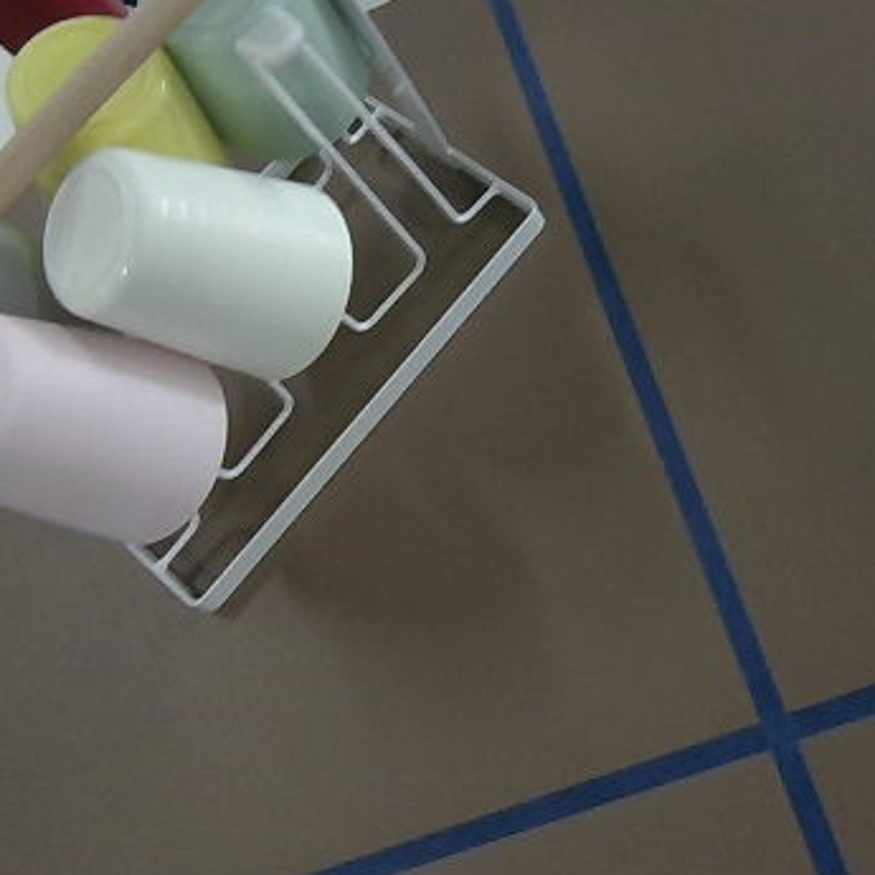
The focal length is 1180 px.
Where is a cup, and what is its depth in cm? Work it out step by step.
Position in the image: (77, 427)
Edge pixels: (35, 516), (91, 329)
Size in the image = √((91 - 35)² + (516 - 329)²) = 195 px
True size ≈ 6.4 cm
Depth = focal length · true size / size in the image = 1180 · 6.4 / 195 = 38.7 cm
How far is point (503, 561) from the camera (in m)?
0.47
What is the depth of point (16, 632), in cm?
51.4
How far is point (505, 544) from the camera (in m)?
0.47
